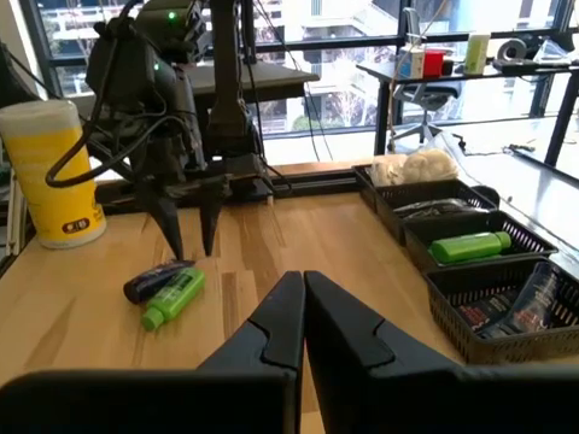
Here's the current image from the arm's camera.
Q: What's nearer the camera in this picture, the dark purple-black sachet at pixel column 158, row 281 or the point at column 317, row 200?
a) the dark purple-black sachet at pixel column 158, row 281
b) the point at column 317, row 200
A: a)
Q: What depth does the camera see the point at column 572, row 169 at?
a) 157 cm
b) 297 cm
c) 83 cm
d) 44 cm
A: b)
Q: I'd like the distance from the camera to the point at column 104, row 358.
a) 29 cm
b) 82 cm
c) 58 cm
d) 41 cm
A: d)
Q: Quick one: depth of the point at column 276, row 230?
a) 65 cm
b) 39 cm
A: a)
